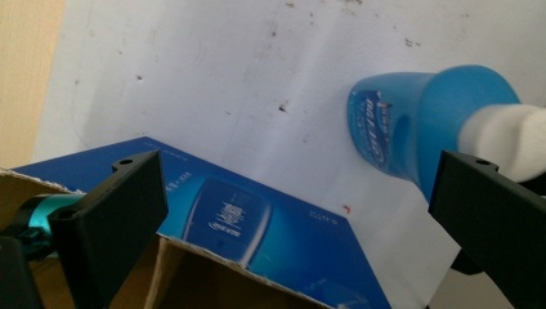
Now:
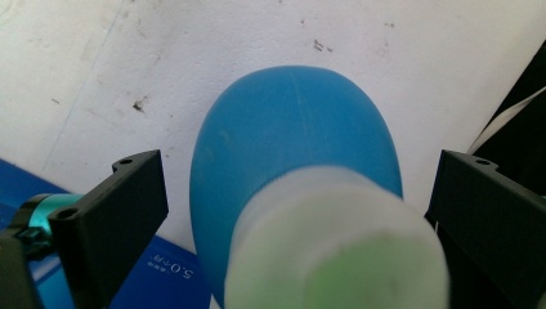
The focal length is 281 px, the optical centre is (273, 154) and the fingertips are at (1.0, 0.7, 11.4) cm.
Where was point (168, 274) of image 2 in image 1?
[324, 221]
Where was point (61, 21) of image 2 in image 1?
[228, 59]
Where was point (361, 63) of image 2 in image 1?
[444, 50]
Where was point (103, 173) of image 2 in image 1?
[261, 159]
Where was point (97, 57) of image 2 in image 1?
[252, 79]
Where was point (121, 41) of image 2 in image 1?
[268, 65]
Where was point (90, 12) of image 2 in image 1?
[247, 49]
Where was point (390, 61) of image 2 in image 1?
[468, 43]
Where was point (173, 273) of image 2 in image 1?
[326, 221]
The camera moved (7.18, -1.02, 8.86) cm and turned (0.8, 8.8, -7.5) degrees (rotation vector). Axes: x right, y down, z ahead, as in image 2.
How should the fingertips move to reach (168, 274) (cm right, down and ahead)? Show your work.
Same point in image 1: (324, 221)
Lens distortion: small
Corrected for the turn = (324, 221) rotated by (-0.8, -8.8, 7.5) degrees = (271, 227)
Disparity in x = 271 - 168 = 103 px
Pixels from centre = 271 - 273 = -2 px
Depth = (focal length × move right - pixels from centre × move ahead) / disparity = (281 × 7.18 - (-2) × 8.86) / 103 = (2017.58 - (-17.72)) / 103 = 2035.3 / 103 = 19.8 cm
Right of the camera ≈ -7.5 cm
Down from the camera ≈ 8.6 cm
Offset = (right, down, depth) - fingertips = (-7.5, 8.6, 19.8) - (1.0, 0.7, 11.4) = (-8.5, 7.9, 8.4) cm
Is that point where the fingertips would close? no
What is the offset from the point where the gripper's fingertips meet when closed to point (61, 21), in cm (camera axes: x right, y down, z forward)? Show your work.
Same point in image 1: (228, 59)
Lens distortion: small
Corrected for the turn = (228, 59) rotated by (-0.8, -8.8, 7.5) degrees = (196, 52)
Disparity in x = 196 - 61 = 135 px
Pixels from centre = 196 - 273 = -77 px
Depth = (focal length × move right - pixels from centre × move ahead) / disparity = (281 × 7.18 - (-77) × 8.86) / 135 = (2017.58 - (-682.22)) / 135 = 2699.8 / 135 = 20.0 cm
Right of the camera ≈ -15.3 cm
Down from the camera ≈ -9.6 cm
Offset = (right, down, depth) - fingertips = (-15.3, -9.6, 20.0) - (1.0, 0.7, 11.4) = (-16.3, -10.3, 8.6) cm
Is that point where the fingertips would close? no
